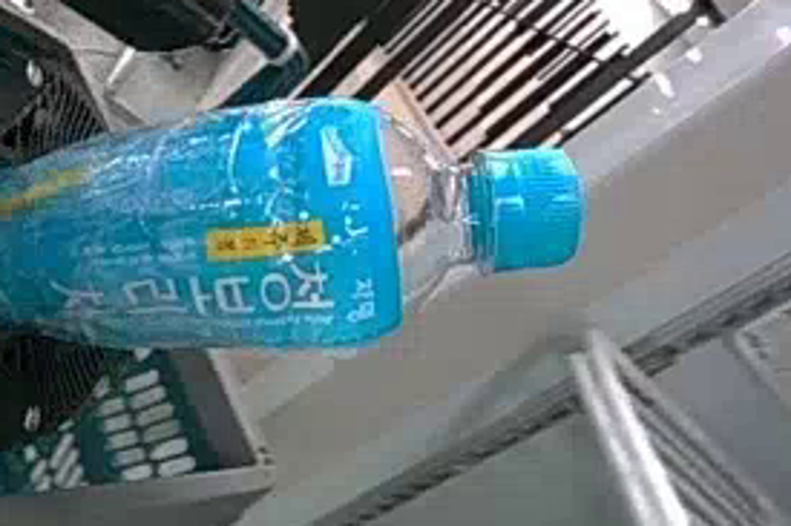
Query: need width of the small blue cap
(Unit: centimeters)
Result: 2.1cm
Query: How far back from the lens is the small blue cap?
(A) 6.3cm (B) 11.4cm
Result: B
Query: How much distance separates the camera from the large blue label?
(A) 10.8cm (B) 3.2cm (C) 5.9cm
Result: A
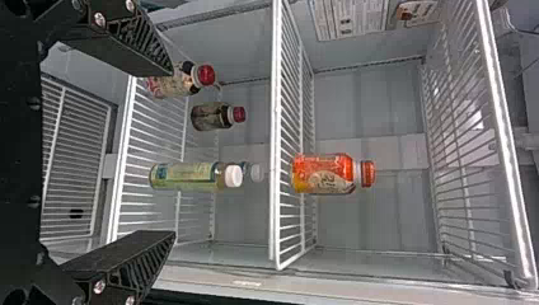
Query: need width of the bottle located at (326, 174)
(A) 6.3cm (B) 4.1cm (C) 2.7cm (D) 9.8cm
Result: A
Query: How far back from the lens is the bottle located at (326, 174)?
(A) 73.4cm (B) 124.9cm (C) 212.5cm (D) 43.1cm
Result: D
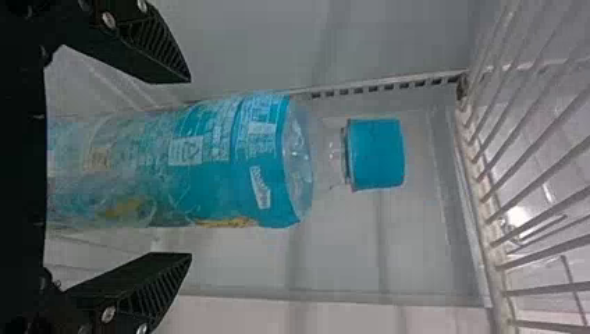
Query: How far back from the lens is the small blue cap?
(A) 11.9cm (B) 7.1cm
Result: A
